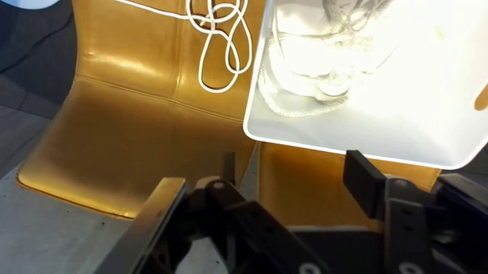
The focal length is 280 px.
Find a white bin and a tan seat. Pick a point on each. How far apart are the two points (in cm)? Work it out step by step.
White bin: at (410, 121), depth ≈ 56.9 cm
Tan seat: at (143, 128), depth ≈ 56.5 cm
Offset in the image plane ≈ 54.3 cm
Depth offset = 56.9 − 56.5 = 0.4 cm
Straight-line distance = √(offset in the image plane² + depth offset²) = √(54.3² + 0.4²) = 54.3 cm
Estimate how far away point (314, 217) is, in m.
0.538
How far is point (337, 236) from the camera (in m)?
0.092
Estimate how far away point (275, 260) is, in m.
0.072
